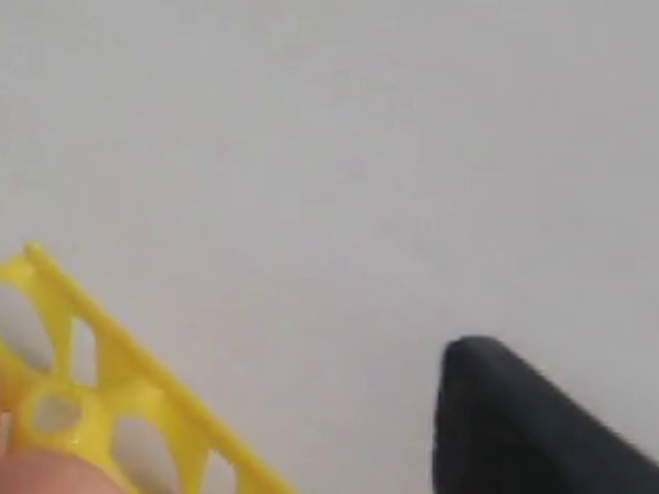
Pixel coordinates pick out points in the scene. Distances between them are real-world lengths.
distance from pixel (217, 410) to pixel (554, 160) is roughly thirteen centimetres
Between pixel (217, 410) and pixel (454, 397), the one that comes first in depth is pixel (454, 397).
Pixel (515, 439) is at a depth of ten centimetres.
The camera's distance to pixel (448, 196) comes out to thirty-two centimetres.
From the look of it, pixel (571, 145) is thirty-three centimetres from the camera.
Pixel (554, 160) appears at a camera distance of thirty-three centimetres.
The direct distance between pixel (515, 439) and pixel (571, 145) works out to twenty-five centimetres.
